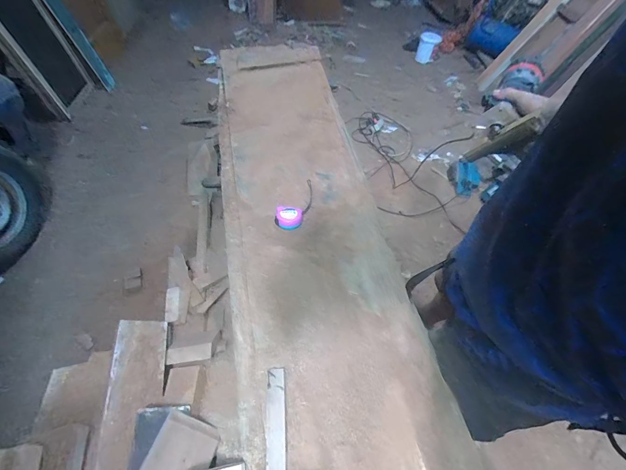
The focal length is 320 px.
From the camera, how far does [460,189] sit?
1.827 m

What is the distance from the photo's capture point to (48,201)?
71.48 inches

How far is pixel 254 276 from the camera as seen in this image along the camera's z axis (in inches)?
29.70

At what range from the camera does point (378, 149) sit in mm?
2089

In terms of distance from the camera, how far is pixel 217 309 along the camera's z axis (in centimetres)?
92.5

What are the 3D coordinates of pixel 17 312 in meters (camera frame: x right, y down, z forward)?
(-1.459, 0.381, 1.561)

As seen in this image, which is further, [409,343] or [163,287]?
[163,287]

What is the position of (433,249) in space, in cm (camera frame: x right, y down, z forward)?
(60.5, 7.1, 159.0)

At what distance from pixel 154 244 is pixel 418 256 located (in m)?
1.388

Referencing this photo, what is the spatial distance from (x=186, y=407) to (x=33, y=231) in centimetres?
175.6

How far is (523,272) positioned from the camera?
0.298 m

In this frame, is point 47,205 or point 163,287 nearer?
point 163,287

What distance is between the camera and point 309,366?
645mm

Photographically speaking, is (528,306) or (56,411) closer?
(528,306)

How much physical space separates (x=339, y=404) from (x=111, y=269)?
1564 mm

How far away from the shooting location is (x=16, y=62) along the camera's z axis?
2003 mm

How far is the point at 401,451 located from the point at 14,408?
1.618 metres

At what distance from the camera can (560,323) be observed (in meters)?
0.248

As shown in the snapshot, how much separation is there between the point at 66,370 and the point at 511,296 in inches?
36.87

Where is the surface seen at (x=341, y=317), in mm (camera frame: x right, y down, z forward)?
(65, 184, 709)

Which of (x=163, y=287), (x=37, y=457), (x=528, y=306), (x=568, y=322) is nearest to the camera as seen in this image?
(x=568, y=322)

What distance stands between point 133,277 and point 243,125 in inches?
42.25

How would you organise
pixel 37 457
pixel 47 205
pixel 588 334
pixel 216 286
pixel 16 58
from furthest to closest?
pixel 16 58 > pixel 47 205 > pixel 216 286 > pixel 37 457 > pixel 588 334
